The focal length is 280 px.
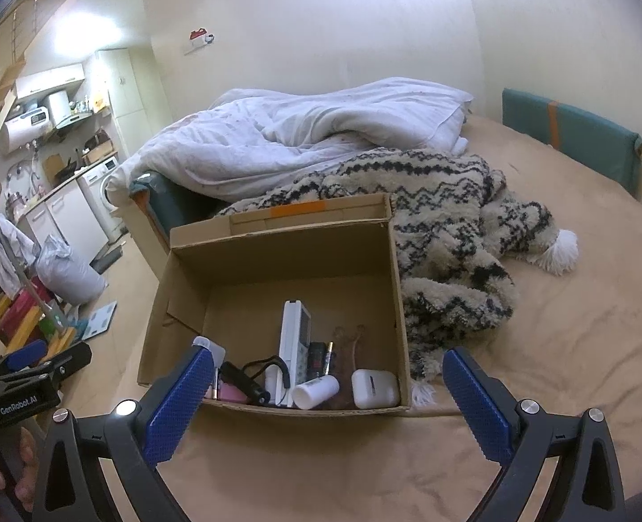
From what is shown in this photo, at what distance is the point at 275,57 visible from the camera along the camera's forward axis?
1349 millimetres

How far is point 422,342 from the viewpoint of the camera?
29.6cm

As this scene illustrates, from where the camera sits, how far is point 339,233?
299 mm

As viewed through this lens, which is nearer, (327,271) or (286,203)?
(327,271)

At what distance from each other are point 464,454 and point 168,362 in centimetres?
35.7

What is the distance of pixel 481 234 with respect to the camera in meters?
0.369

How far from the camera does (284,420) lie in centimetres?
27.0

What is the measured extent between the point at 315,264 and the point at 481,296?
0.207 m

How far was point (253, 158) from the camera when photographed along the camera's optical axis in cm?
63.9

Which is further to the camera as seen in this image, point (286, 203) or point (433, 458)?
point (286, 203)

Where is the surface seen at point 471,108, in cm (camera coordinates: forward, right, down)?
(144.9, 100.5, -104.4)

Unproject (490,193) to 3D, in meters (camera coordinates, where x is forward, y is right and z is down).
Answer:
(0.434, 0.317, -0.130)

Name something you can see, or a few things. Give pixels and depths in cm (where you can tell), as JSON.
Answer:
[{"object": "small white bottle", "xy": [315, 390], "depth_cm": 24.8}, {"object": "white remote", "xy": [294, 340], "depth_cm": 29.0}, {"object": "white earbud case", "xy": [374, 389], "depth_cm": 25.2}, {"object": "open cardboard box", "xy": [287, 242], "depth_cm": 31.7}, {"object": "black-and-cream shaggy blanket", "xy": [448, 237], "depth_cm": 33.3}, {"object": "black cable", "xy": [282, 365]}]

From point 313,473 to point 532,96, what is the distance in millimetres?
1551

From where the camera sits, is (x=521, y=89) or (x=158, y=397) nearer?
(x=158, y=397)

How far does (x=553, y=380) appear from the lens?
0.689 feet

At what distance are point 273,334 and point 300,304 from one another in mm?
70

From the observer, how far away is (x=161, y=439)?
6.0 centimetres
